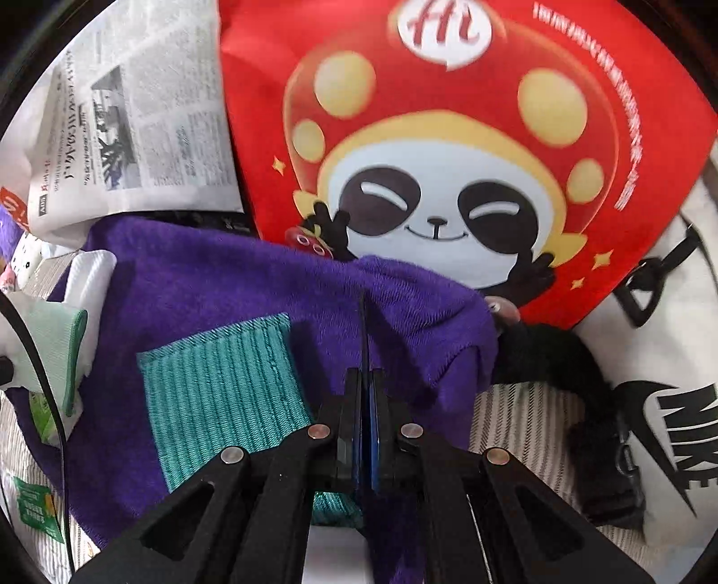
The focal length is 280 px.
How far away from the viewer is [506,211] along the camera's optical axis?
0.10 metres

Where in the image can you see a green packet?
(36, 508)

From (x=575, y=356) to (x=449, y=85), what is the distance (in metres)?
0.17

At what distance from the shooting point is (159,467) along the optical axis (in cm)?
10.4

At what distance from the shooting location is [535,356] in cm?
14.3

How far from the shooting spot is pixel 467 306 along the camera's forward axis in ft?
0.41

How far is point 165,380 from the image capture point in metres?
0.12

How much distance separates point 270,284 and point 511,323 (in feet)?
0.48

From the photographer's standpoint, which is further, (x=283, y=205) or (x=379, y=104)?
(x=283, y=205)

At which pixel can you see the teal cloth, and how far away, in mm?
[225,387], 119 mm

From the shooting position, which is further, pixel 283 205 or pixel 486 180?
pixel 283 205

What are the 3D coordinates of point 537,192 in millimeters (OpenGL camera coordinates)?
(70, 46, -90)

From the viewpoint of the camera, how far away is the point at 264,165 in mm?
124

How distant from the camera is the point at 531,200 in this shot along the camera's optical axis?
9.3 cm

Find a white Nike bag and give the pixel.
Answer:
(673,404)

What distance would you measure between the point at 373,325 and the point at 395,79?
11.8cm

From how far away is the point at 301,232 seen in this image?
15.2cm

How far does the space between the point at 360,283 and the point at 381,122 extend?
0.08 metres

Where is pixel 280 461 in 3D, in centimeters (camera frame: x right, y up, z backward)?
(-2.2, -4.1, -6.2)

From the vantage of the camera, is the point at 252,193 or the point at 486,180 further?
the point at 252,193
